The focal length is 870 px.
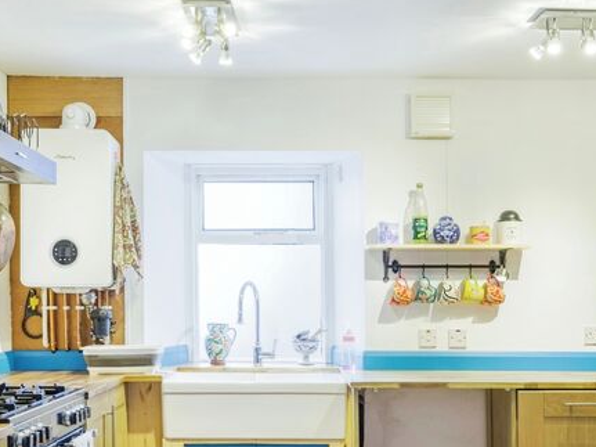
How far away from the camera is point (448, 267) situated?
4.28 metres

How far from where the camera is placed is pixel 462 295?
4220 mm

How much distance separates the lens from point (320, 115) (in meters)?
4.35

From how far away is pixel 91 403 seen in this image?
3.28 m

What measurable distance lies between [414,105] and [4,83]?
1.97 metres

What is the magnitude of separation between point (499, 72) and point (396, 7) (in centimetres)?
111

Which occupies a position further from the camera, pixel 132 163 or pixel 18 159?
pixel 132 163

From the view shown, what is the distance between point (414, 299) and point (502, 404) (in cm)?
71

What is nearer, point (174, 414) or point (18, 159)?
point (18, 159)

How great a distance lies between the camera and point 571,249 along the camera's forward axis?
428cm

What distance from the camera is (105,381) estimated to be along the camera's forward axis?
11.9ft

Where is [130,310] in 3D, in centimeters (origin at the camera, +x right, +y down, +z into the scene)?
(-82, 43, 425)

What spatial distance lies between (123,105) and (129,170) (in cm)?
32

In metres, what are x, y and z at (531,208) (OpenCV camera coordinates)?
(1.15, -0.07, 4.30)

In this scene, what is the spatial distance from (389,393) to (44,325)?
171 centimetres

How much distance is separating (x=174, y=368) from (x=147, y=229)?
0.71m

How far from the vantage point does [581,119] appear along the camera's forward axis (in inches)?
172

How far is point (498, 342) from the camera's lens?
167 inches

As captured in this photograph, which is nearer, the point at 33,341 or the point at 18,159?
the point at 18,159

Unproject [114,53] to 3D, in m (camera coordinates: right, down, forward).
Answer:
(-0.81, -0.74, 3.92)

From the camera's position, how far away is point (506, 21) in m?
3.50
